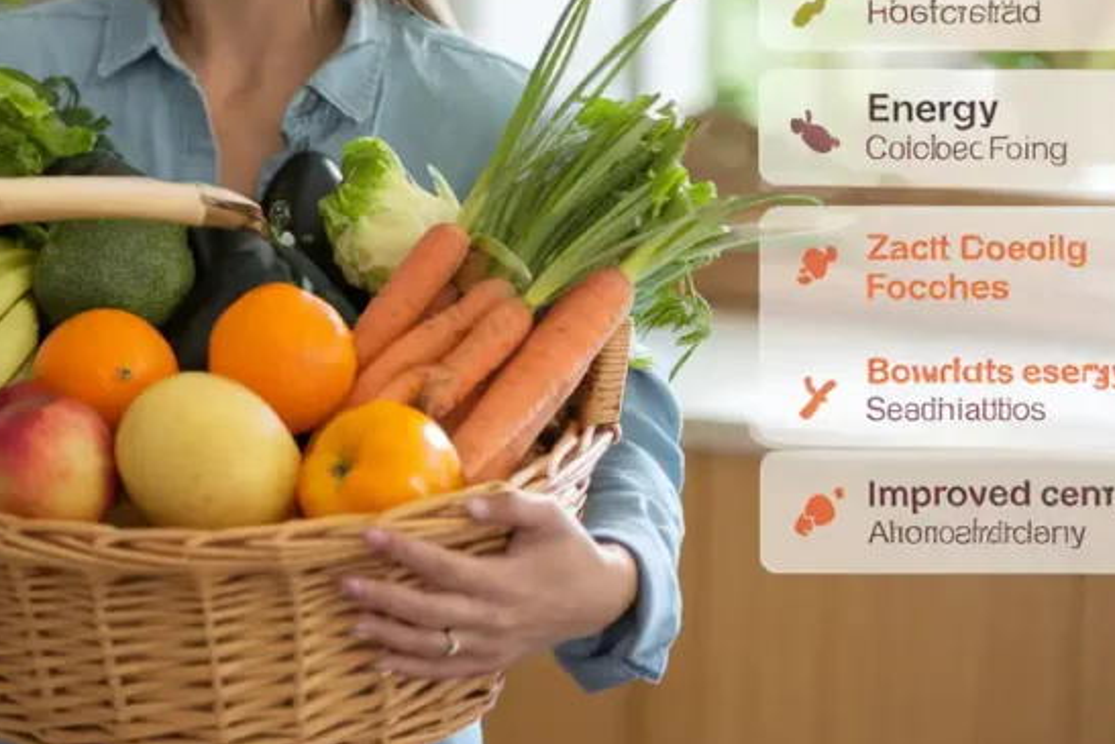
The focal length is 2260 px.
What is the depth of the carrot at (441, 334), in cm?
118.5
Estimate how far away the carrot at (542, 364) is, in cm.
117.2
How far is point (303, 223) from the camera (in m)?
1.291
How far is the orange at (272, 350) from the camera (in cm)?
112.7
